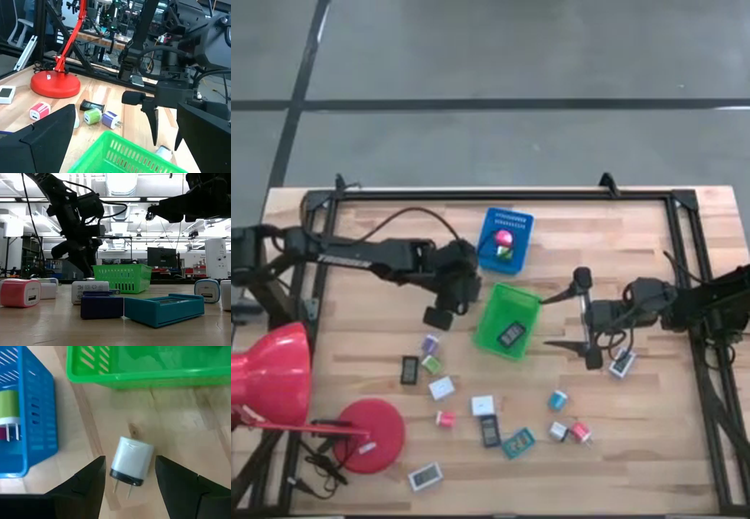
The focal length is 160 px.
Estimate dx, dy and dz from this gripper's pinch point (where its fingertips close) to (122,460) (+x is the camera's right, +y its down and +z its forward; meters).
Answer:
(-0.006, 0.001, 0.009)

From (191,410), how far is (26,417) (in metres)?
0.133

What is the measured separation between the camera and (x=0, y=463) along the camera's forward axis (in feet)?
0.564

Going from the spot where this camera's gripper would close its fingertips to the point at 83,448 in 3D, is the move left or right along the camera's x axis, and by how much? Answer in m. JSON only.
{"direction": "left", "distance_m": 0.044}

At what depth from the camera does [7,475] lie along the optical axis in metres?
0.110

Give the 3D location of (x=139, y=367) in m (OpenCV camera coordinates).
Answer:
(0.022, -0.060, 0.142)

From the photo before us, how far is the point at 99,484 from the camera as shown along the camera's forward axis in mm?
81

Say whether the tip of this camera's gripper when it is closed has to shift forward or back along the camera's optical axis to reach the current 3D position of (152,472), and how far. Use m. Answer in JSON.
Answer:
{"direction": "forward", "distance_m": 0.030}

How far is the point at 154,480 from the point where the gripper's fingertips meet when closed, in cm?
4.4

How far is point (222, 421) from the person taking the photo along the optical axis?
0.413 feet

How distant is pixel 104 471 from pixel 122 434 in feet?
0.195

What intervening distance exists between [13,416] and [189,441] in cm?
16.5

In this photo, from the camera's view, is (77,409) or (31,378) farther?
(77,409)

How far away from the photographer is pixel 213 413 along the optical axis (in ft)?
0.420

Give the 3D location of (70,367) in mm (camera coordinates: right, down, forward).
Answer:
(-28, -42, 100)

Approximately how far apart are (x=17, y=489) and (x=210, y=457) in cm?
20.6

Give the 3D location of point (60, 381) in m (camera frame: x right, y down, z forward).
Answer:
(-0.060, -0.055, 0.169)

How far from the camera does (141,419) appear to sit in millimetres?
144

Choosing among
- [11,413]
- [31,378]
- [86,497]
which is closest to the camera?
[86,497]

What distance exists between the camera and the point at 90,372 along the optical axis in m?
0.117

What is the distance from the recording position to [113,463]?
0.406 feet

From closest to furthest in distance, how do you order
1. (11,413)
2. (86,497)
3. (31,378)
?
(86,497) → (31,378) → (11,413)

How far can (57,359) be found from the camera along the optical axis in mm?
170

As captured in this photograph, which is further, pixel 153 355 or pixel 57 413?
pixel 57 413

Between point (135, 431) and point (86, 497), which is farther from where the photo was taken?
point (135, 431)

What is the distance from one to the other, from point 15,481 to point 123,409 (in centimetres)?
15.3

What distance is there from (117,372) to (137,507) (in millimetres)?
128
